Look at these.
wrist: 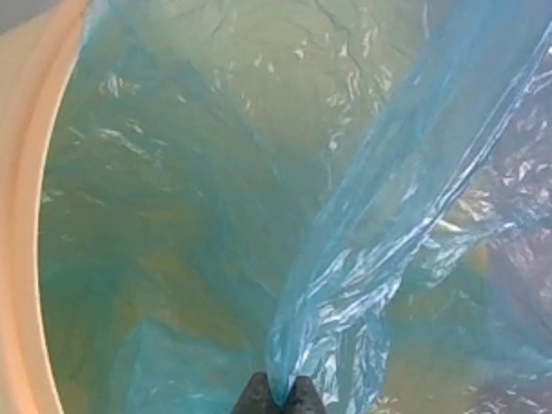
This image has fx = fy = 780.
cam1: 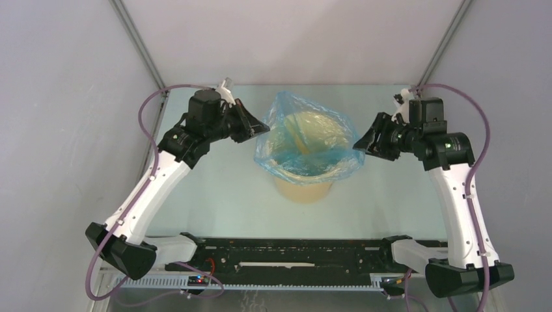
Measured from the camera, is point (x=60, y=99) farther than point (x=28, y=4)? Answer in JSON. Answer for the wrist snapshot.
{"estimate": false}
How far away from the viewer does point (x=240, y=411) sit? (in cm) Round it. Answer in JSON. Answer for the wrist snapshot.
{"estimate_cm": 12}
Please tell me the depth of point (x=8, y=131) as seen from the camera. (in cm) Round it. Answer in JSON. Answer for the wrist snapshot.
{"estimate_cm": 20}
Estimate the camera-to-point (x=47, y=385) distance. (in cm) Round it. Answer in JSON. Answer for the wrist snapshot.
{"estimate_cm": 20}
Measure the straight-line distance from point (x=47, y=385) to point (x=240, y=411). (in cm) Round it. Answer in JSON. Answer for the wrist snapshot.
{"estimate_cm": 10}
